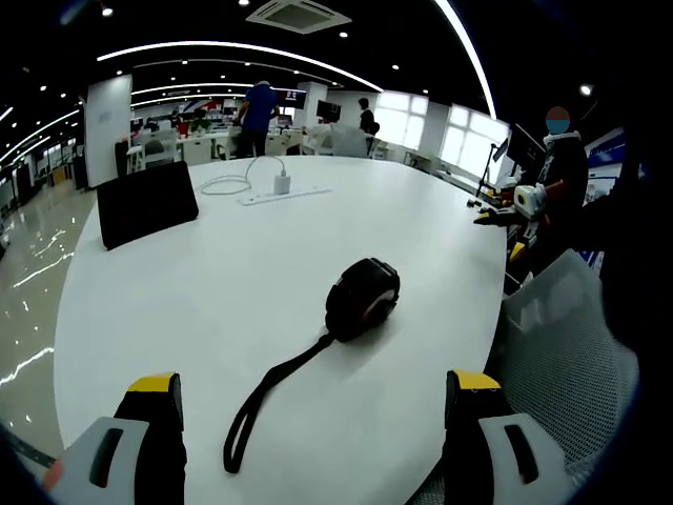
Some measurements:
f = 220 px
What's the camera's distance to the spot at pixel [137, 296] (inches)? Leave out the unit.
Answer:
9.2
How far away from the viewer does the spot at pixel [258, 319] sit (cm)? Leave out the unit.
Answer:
25.3
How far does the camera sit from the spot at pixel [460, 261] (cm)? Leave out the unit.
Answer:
46.1
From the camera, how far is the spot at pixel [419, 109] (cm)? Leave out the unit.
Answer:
425.1
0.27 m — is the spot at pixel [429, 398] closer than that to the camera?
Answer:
Yep
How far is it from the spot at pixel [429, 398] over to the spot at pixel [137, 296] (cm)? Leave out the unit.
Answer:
39.5
